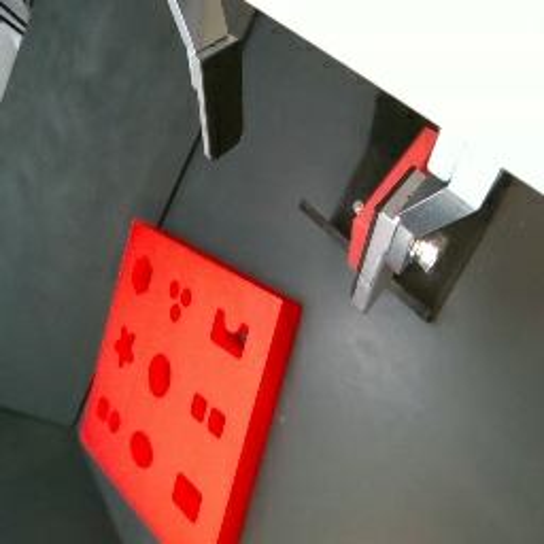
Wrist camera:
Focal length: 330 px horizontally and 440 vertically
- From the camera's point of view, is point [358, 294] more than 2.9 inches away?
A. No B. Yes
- B
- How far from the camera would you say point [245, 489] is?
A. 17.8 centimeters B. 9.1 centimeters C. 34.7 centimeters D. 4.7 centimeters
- C
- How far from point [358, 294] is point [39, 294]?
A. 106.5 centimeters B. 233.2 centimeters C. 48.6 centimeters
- C
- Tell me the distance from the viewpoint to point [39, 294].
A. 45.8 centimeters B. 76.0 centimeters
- A
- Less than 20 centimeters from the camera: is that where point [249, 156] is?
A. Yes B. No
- B
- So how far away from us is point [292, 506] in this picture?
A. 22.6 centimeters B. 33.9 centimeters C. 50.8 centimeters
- B
